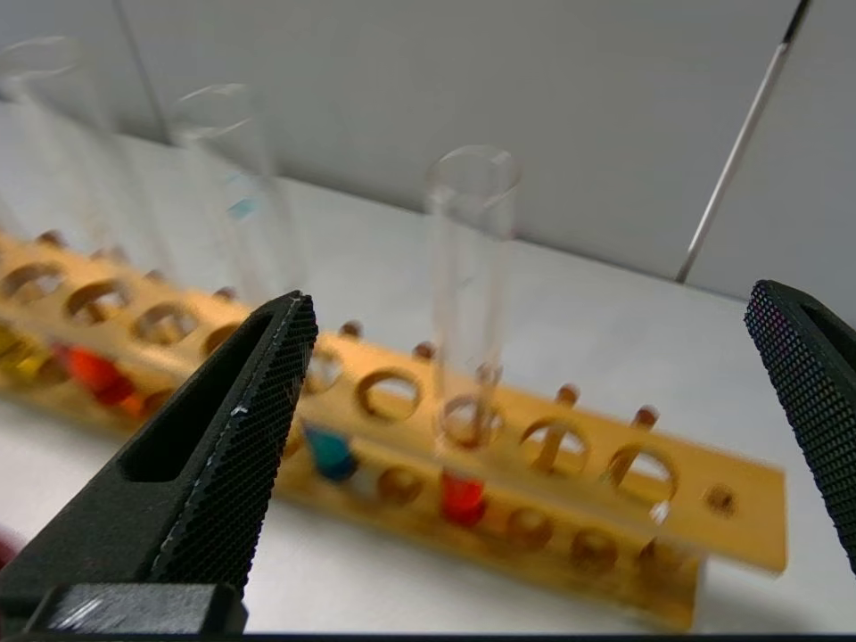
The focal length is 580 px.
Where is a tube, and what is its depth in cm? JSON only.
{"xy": [215, 126], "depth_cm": 12.1}
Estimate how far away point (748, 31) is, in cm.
26.9
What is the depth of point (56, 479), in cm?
25.9
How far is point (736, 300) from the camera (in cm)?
37.7
